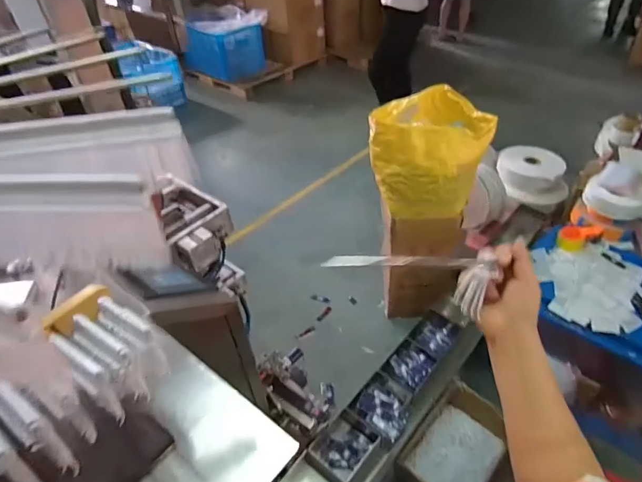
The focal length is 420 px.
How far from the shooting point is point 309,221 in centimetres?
191.9

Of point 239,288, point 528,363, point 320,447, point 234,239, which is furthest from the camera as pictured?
point 234,239

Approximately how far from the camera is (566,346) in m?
1.37

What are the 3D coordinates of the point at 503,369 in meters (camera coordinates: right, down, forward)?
(0.200, 0.140, 0.439)

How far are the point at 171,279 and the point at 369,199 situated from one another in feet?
4.13

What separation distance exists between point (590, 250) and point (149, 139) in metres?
1.59

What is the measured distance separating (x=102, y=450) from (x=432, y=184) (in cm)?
119.0

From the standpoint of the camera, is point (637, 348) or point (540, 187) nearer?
point (637, 348)

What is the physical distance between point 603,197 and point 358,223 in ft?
3.17

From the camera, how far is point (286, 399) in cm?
111.3

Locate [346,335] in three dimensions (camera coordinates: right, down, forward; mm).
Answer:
(111, 406, 1784)

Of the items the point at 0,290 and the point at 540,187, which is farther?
the point at 540,187

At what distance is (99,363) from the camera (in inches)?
15.87

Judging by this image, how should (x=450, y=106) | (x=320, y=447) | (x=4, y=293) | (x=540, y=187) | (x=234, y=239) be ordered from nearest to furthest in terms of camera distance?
(x=4, y=293) → (x=320, y=447) → (x=450, y=106) → (x=234, y=239) → (x=540, y=187)

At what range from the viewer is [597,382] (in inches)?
52.10

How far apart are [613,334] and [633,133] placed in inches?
43.53

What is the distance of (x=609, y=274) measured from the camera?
1.37 meters

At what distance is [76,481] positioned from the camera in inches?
16.57

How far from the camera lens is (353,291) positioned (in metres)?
1.86

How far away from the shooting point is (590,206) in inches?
60.42

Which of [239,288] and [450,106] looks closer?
[239,288]

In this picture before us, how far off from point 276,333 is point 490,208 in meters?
1.23

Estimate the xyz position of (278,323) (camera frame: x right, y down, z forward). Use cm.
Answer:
(-18.2, 36.1, 182.5)
